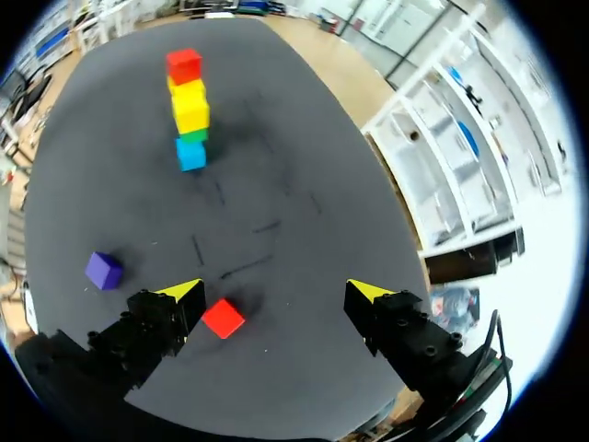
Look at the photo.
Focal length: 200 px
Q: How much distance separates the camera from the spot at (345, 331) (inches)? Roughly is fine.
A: Roughly 9 inches.
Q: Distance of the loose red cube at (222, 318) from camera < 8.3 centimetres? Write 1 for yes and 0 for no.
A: 0
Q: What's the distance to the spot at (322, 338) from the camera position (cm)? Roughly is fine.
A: That's 21 centimetres.
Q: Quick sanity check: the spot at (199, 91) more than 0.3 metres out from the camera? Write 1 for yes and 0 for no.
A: 0
